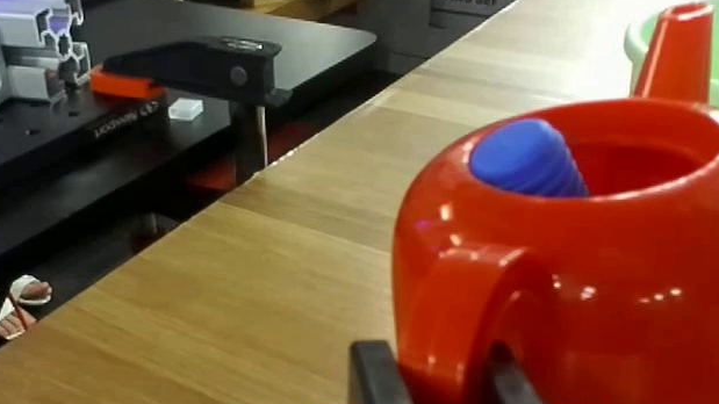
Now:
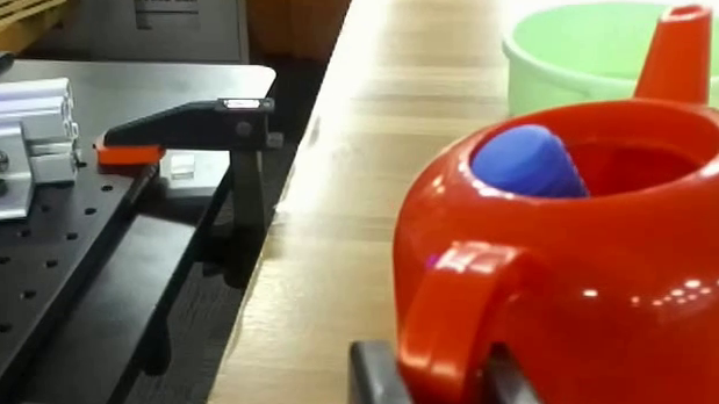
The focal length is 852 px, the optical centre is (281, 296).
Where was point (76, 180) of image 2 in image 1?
[54, 101]
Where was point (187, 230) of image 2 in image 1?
[135, 174]
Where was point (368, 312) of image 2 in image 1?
[247, 309]
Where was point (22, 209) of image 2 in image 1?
out of view
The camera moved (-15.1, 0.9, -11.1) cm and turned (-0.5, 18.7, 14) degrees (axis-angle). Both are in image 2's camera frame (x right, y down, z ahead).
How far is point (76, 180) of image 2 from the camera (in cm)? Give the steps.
Match in image 1: (54, 101)
Lens distortion: small
Without the rotation = (54, 101) rotated by (0.5, -18.7, -14) degrees = (-336, 168)
Parallax in x = -336 − 76 = -412 px
Pixels from centre = -336 − 281 = -617 px
Depth = (focal length × move right − pixels from centre × move ahead) ÷ parallax = (852 × (-15.1) − (-617) × (-11.1)) ÷ (-412) = (-12865.2 − 6848.7) ÷ (-412) = -19713.9 ÷ (-412) = 47.8 cm
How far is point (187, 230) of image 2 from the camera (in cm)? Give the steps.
Match in image 1: (135, 174)
Lens distortion: small
Without the rotation = (135, 174) rotated by (0.5, -18.7, -14) degrees = (-209, 231)
Parallax in x = -209 − 187 = -396 px
Pixels from centre = -209 − 281 = -490 px
Depth = (focal length × move right − pixels from centre × move ahead) ÷ parallax = (852 × (-15.1) − (-490) × (-11.1)) ÷ (-396) = (-12865.2 − 5439) ÷ (-396) = -18304.2 ÷ (-396) = 46.2 cm
